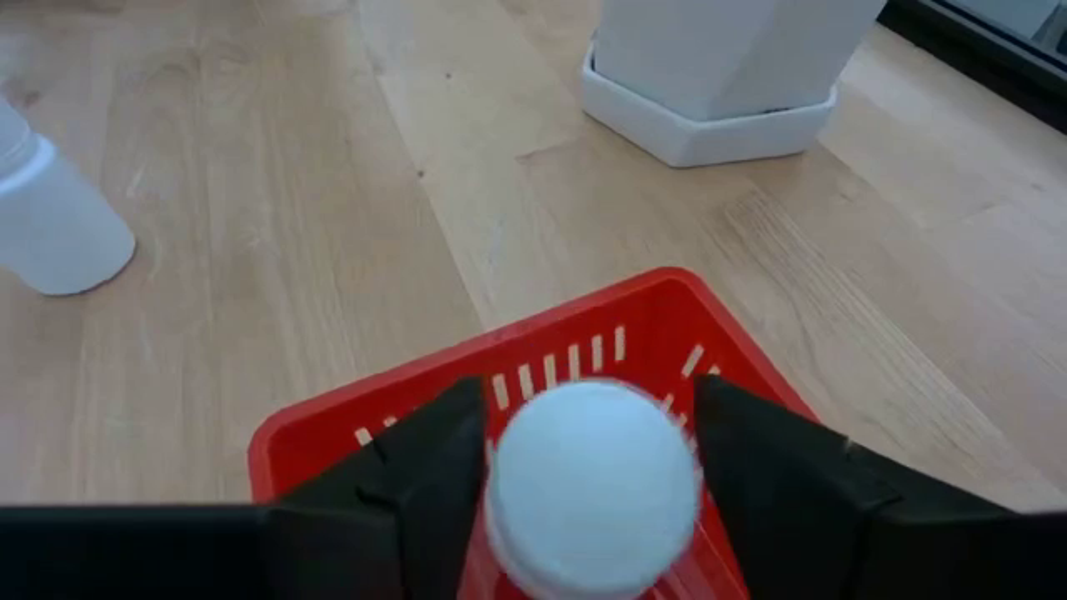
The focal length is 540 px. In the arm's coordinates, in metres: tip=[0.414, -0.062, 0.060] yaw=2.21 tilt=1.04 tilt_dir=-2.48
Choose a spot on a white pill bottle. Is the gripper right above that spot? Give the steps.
White pill bottle: at (594, 484)
Going straight down, the gripper lands at: (580, 505)
Gap right in the image ≈ 0.000 m
Gap up in the image ≈ -0.022 m (measured in the arm's xy plane; from this camera angle, the point appears above the landing spot)
Image right, in the arm's axes = (cos(yaw), sin(yaw)) = (cos(2.21), sin(2.21)) = (-0.597, 0.803)
Image up, in the arm's axes = (-sin(yaw), cos(yaw)) = (-0.803, -0.597)
Move = gap right × image right + gap up × image up = 0.000 × (-0.597, 0.803) + (-0.022) × (-0.803, -0.597) = (0.018, 0.013) m
New position = tip + move = (0.414, -0.062) + (0.018, 0.013) = (0.432, -0.049) m
Distance to move = √(0.018² + 0.013²) = 0.022 m
Lined up (within 0.02 m)? 0.022 ≥ 0.02, so no
